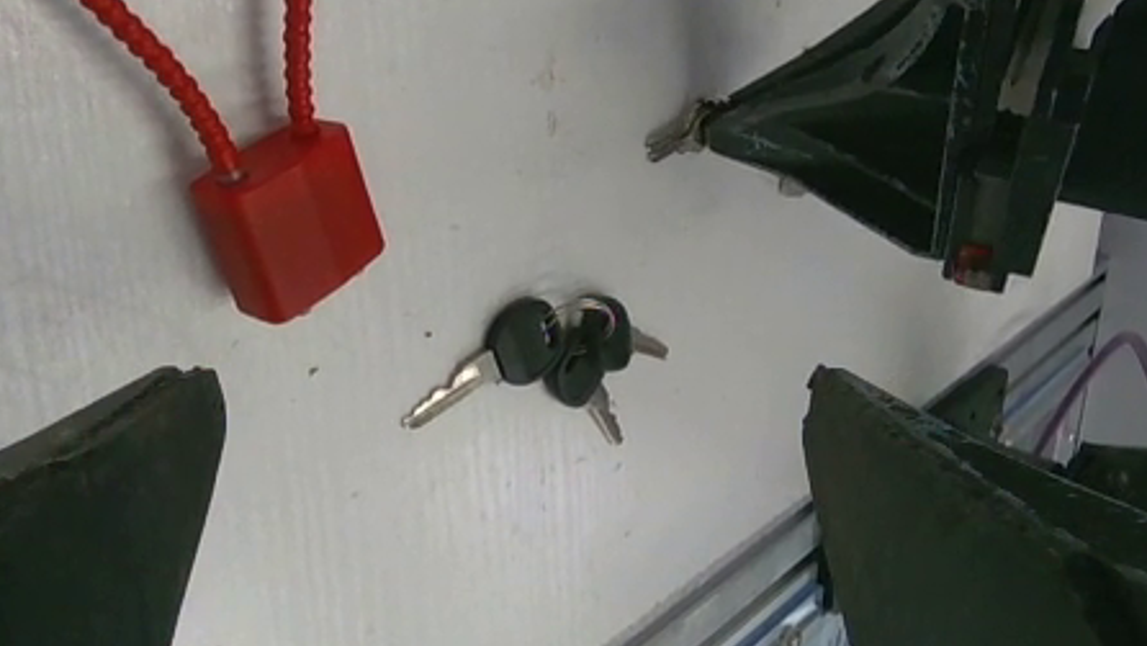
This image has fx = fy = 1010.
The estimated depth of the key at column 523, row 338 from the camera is 277mm.
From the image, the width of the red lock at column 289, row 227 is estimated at 34mm.
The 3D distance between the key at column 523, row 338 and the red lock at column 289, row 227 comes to 95mm.
